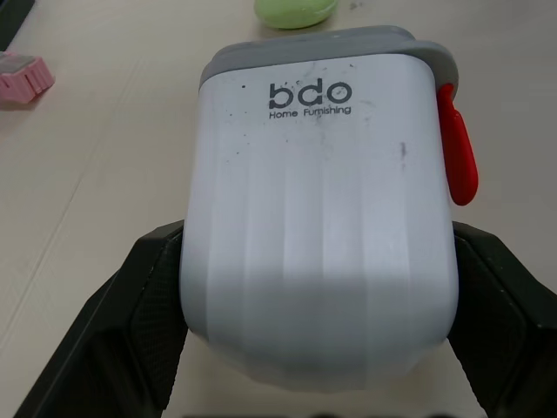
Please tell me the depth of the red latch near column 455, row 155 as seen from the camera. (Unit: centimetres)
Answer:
around 9.4 centimetres
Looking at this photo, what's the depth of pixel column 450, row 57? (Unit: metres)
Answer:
around 0.087 metres
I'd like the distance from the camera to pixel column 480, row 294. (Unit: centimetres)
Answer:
around 6.8 centimetres
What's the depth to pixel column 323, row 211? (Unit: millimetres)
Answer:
around 69 millimetres
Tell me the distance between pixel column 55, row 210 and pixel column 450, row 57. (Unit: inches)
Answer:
around 7.5 inches
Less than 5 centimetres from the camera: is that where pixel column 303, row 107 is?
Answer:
no
